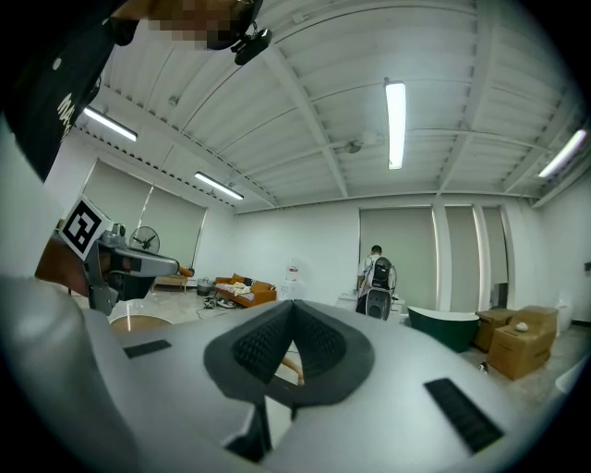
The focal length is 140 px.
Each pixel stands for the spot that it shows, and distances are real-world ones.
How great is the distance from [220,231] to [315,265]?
10.351 feet

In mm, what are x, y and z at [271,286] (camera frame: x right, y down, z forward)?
(-613, 1260, 3167)

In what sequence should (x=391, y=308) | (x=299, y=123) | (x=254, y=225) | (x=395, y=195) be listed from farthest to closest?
1. (x=254, y=225)
2. (x=395, y=195)
3. (x=391, y=308)
4. (x=299, y=123)

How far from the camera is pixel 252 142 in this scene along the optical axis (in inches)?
72.68

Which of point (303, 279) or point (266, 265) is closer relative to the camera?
point (303, 279)

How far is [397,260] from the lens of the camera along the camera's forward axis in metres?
2.230

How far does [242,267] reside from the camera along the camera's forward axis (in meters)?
3.863

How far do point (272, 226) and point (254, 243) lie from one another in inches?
29.41

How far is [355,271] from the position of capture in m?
2.501

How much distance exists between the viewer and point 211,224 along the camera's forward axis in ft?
12.672

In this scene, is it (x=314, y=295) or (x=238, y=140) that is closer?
(x=238, y=140)

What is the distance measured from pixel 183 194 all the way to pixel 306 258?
3723mm

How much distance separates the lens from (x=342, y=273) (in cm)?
260.3

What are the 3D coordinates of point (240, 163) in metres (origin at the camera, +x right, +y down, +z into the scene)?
(-1.045, -1.319, 2.327)

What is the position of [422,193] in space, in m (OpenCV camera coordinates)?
(2.513, -0.809, 2.173)

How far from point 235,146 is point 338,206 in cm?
234.8

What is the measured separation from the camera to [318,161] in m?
2.117

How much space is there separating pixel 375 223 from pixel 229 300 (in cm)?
361.6

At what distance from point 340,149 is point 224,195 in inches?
132.36

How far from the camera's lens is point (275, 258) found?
3.418 meters

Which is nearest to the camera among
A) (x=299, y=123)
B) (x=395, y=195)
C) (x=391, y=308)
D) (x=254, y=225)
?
(x=299, y=123)

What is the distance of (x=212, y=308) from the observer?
7.800 ft
